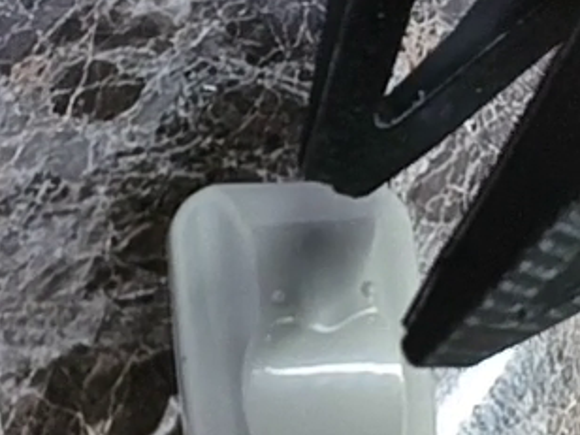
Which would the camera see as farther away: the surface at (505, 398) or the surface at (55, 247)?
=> The surface at (505, 398).
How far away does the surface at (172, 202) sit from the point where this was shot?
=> 0.132 m.
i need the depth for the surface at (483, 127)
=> 0.160 m.
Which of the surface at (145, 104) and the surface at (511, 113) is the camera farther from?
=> The surface at (511, 113).
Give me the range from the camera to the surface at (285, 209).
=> 0.117 m.
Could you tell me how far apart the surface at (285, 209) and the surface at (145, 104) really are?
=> 0.042 m.
